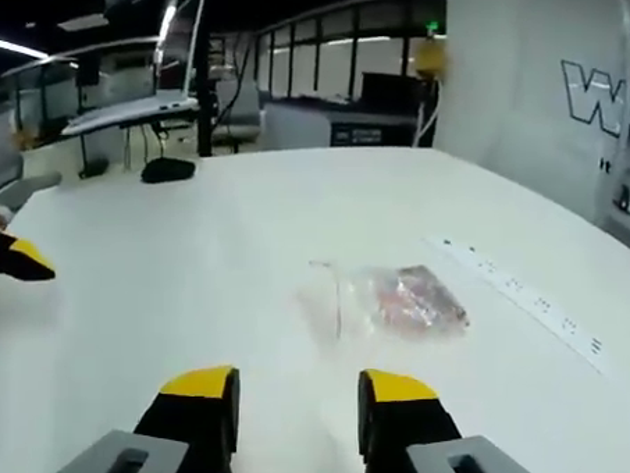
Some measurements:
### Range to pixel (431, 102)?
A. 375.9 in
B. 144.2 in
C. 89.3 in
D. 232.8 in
C

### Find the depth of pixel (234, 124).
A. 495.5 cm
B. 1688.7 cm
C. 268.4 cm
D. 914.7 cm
C

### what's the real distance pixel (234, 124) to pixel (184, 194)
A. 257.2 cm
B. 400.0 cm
A

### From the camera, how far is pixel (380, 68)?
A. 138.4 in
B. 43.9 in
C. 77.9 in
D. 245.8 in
A

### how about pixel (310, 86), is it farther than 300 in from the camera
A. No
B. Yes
A

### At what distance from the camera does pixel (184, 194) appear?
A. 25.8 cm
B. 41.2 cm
B

